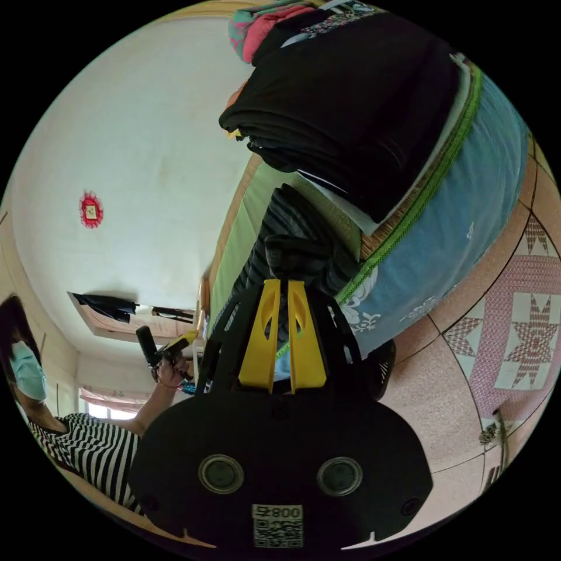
nearer of the spot at pixel (398, 215) and the spot at pixel (240, 242)	spot at pixel (398, 215)
point-to-point distance the spot at pixel (240, 242)–the spot at pixel (138, 244) (mm)	1120
farther of the spot at pixel (313, 236) and the spot at pixel (138, 244)	spot at pixel (138, 244)
the spot at pixel (173, 297) range from camera (mm)	1634
greater camera distance (the spot at pixel (144, 314), the spot at pixel (160, 202))	spot at pixel (144, 314)
